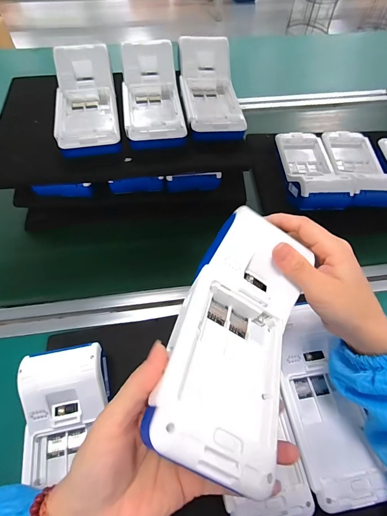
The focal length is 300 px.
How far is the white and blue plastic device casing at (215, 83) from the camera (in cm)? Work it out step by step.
Opposite edges: (198, 36), (221, 140)
Real size ≈ 15.4 cm
Size in the image = √((221 - 198)² + (140 - 36)²) = 107 px
Distance = focal length × real size / size in the image = 300 × 15.4 / 107 = 43.2 cm
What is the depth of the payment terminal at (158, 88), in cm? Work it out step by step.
Opposite edges: (149, 41), (157, 147)
Real size ≈ 15.1 cm
Size in the image = √((157 - 149)² + (147 - 41)²) = 106 px
Distance = focal length × real size / size in the image = 300 × 15.1 / 106 = 42.7 cm
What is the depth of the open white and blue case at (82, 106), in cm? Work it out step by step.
Opposite edges: (80, 44), (90, 154)
Real size ≈ 15.0 cm
Size in the image = √((90 - 80)² + (154 - 44)²) = 110 px
Distance = focal length × real size / size in the image = 300 × 15.0 / 110 = 40.9 cm
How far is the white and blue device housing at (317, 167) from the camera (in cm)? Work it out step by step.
Opposite edges: (275, 136), (347, 206)
Real size ≈ 16.7 cm
Size in the image = √((347 - 275)² + (206 - 136)²) = 100 px
Distance = focal length × real size / size in the image = 300 × 16.7 / 100 = 50.1 cm
